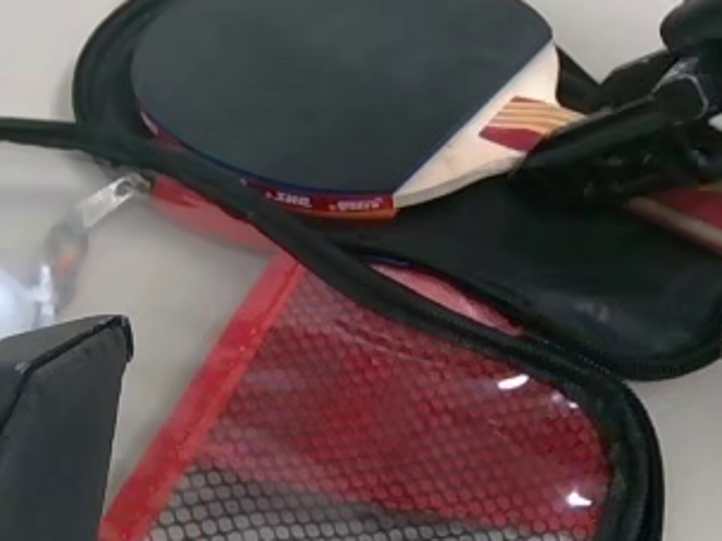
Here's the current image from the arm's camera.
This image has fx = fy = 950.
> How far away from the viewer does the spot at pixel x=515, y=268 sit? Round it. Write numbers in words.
twenty-eight centimetres
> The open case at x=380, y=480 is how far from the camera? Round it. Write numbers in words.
twenty-three centimetres
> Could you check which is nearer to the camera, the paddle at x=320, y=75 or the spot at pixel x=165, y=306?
the spot at pixel x=165, y=306
